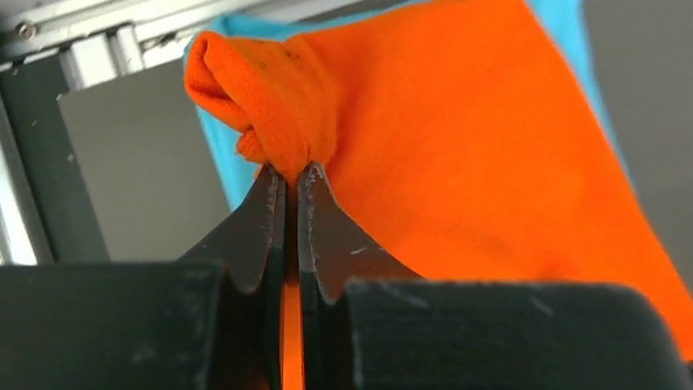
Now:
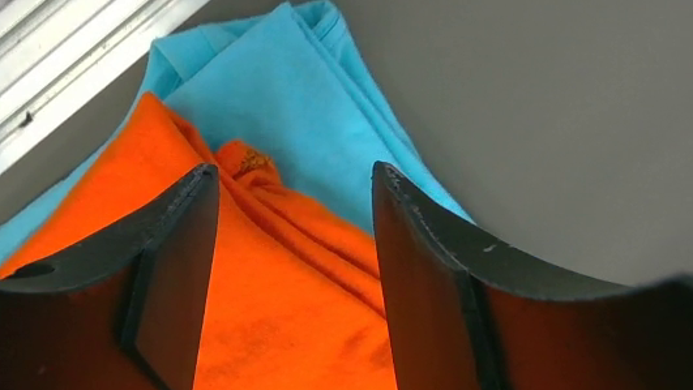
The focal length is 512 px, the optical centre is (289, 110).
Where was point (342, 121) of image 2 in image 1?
[575, 48]
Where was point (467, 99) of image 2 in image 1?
[638, 76]
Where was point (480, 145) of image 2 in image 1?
[638, 108]
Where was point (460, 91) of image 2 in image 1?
[635, 69]
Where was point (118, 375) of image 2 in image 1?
on the gripper
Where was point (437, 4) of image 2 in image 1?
[639, 10]
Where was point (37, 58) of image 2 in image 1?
out of view
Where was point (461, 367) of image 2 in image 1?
on the gripper
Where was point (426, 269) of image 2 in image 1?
on the gripper
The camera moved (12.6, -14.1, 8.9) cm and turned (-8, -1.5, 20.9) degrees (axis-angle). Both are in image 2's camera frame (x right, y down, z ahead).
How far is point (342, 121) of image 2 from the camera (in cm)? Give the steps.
Same point in image 1: (575, 48)
Lens distortion: small
Corrected for the turn = (575, 48) rotated by (8, 1.5, -20.9) degrees = (548, -134)
Shift in y = -134 - 121 = -255 px
Pixels from centre = -134 - 110 = -244 px
Depth = (focal length × move down - pixels from centre × move ahead) / shift = (512 × (-14.1) - (-244) × 8.9) / (-255) = (-7219.2 - (-2171.6)) / (-255) = -5047.6 / (-255) = 19.8 cm
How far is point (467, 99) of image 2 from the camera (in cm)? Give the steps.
Same point in image 1: (638, 76)
Lens distortion: small
Corrected for the turn = (638, 76) rotated by (8, 1.5, -20.9) degrees = (621, -130)
Shift in y = -130 - 99 = -229 px
Pixels from centre = -130 - 110 = -240 px
Depth = (focal length × move down - pixels from centre × move ahead) / shift = (512 × (-14.1) - (-240) × 8.9) / (-229) = (-7219.2 - (-2136)) / (-229) = -5083.2 / (-229) = 22.2 cm
